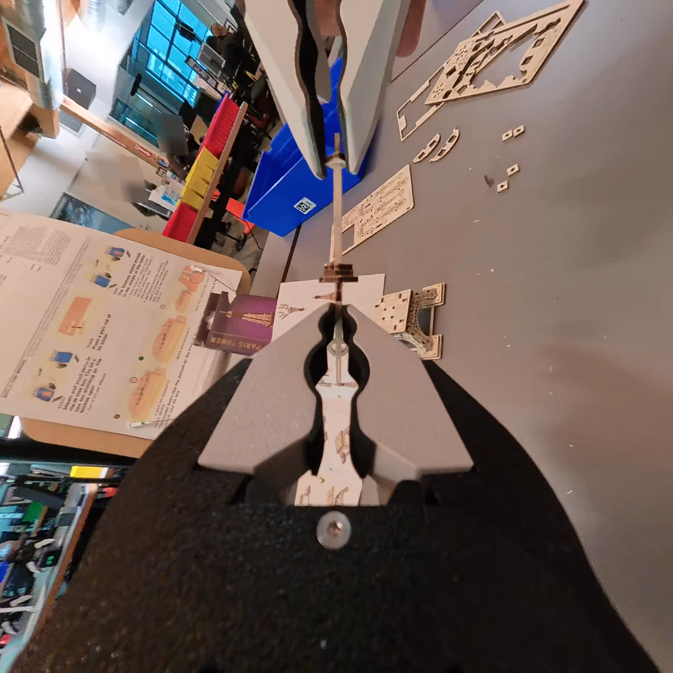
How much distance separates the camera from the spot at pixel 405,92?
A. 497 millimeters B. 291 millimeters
A
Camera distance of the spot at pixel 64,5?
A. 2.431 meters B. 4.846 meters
B
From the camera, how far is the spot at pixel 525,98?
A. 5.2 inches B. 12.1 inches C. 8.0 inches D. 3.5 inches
B
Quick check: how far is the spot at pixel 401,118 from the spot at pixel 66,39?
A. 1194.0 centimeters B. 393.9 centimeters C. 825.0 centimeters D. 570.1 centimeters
C
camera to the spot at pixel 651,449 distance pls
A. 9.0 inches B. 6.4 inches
B
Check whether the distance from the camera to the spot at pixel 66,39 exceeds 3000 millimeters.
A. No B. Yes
B
